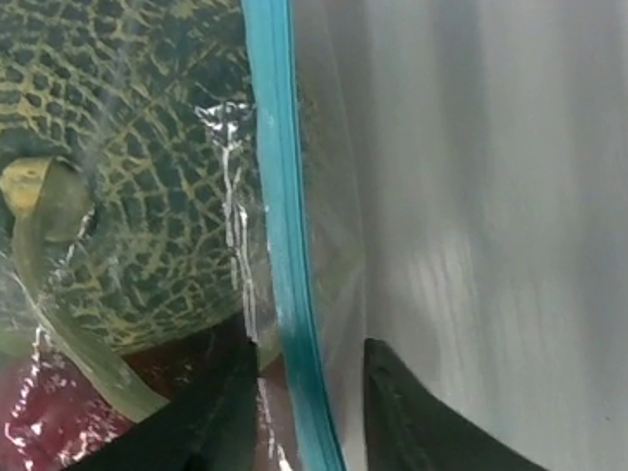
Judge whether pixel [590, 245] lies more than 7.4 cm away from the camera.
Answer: Yes.
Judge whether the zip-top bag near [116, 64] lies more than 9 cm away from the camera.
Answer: Yes.
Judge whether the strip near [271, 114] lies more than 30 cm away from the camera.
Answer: No.
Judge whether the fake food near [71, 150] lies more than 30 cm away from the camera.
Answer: No.
